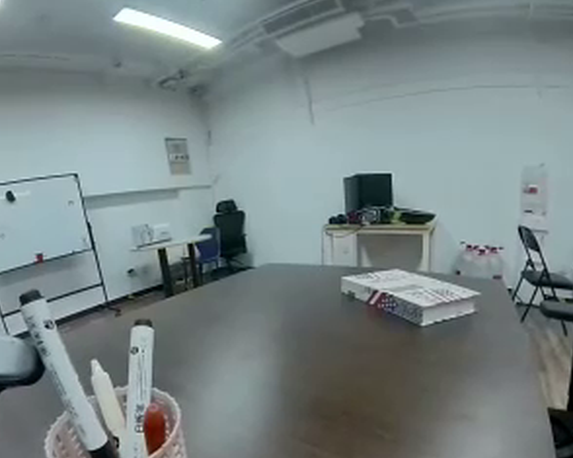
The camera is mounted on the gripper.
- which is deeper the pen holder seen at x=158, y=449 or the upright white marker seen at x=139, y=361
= upright white marker
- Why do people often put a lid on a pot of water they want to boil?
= A lid traps heat and steam, so the water boils sooner.
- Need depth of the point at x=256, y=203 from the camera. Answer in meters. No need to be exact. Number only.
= 4.7
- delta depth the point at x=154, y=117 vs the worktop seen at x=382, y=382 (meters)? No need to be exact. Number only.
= 3.9
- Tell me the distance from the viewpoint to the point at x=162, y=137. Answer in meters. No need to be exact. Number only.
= 4.3
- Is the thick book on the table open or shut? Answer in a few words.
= It is shut.
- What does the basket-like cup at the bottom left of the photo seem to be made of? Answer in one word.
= Plastic
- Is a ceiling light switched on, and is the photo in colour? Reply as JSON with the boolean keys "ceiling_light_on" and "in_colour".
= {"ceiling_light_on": true, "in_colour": true}
